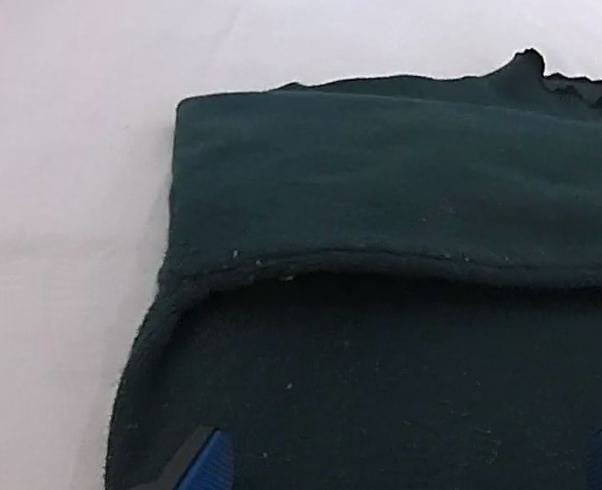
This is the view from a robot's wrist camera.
From where the picture was taken, the dark green sweater at pixel (451, 381) is about 144 mm away.
In this image, the depth of the spot at (449, 45) is roughly 395 mm.
The camera sees the spot at (213, 452) at a depth of 104 mm.
distance from the spot at (213, 452) to the spot at (505, 206) is roughly 142 mm
From the spot at (257, 12) to the dark green sweater at pixel (451, 381) it is 434 mm.
Of the spot at (347, 334) and the spot at (505, 206), the lower depth value goes to the spot at (347, 334).
